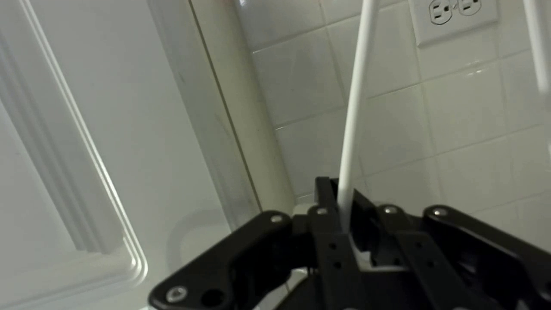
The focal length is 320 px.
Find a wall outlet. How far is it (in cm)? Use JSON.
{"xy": [439, 23], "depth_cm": 42.0}
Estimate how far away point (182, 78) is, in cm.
14.2
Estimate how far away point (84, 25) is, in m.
0.134
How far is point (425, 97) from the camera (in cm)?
44.3
